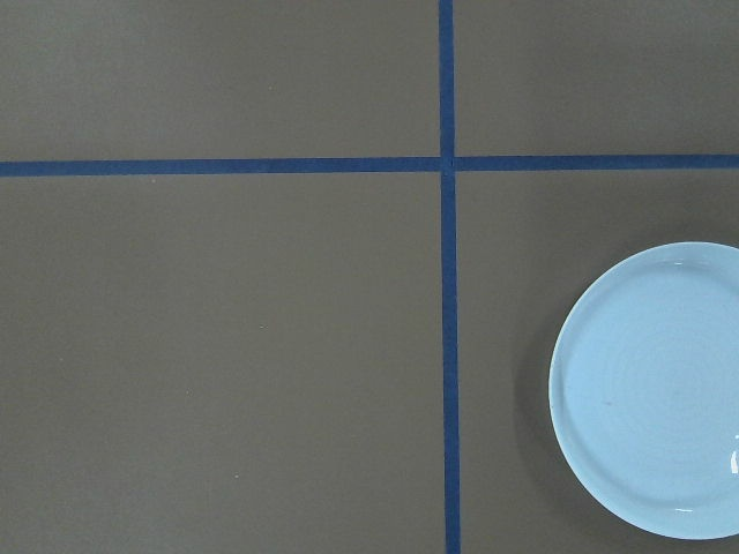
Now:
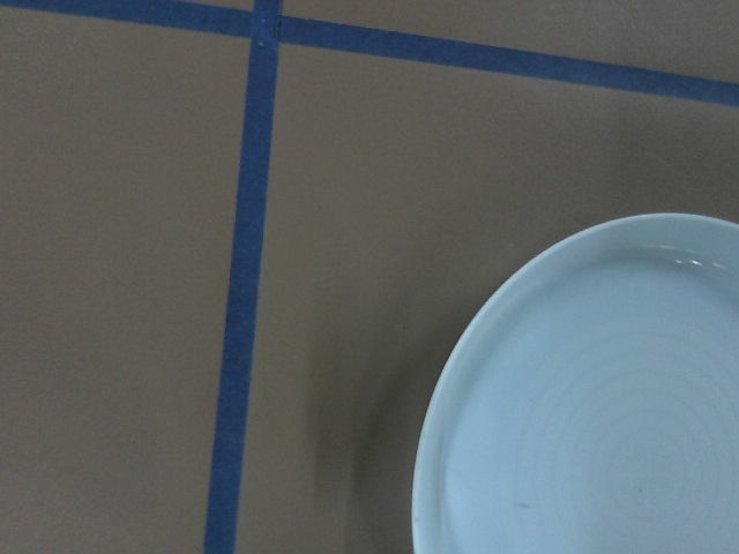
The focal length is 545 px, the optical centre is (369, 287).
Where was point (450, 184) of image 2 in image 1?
[554, 235]
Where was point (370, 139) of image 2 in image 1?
[507, 216]
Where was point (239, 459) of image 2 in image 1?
[455, 388]
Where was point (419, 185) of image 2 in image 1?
[536, 238]
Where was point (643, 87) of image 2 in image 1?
[666, 165]
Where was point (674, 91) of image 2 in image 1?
[686, 165]
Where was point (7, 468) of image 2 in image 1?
[348, 395]
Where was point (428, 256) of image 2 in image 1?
[545, 276]
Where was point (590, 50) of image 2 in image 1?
[631, 148]
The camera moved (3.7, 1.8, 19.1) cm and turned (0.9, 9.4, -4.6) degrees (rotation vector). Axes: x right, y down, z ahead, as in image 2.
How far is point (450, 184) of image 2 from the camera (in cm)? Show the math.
Same point in image 1: (554, 235)
Lens distortion: small
Without the rotation = (554, 235) rotated by (-0.9, -9.4, 4.6) degrees = (462, 256)
Disparity in y = 256 − 184 = 72 px
Pixels from centre = 256 − 287 = -31 px
Depth = (focal length × move down − pixels from centre × move ahead) / disparity = (545 × 1.8 − (-31) × 19.1) / 72 = (981 − (-592.1)) / 72 = 1573.1 / 72 = 21.8 cm
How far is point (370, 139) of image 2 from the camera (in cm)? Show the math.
Same point in image 1: (507, 216)
Lens distortion: small
Without the rotation = (507, 216) rotated by (-0.9, -9.4, 4.6) degrees = (419, 234)
Disparity in y = 234 − 139 = 95 px
Pixels from centre = 234 − 287 = -53 px
Depth = (focal length × move down − pixels from centre × move ahead) / disparity = (545 × 1.8 − (-53) × 19.1) / 95 = (981 − (-1012.3)) / 95 = 1993.3 / 95 = 21.0 cm
